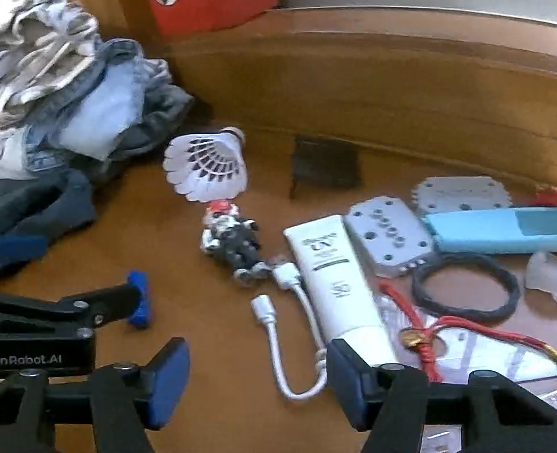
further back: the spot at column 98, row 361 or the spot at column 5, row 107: spot at column 5, row 107
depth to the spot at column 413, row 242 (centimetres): 24
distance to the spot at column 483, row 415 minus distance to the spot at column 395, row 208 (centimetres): -20
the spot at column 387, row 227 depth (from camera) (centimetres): 26
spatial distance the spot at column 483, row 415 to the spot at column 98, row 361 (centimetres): 23
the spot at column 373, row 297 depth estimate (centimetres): 21
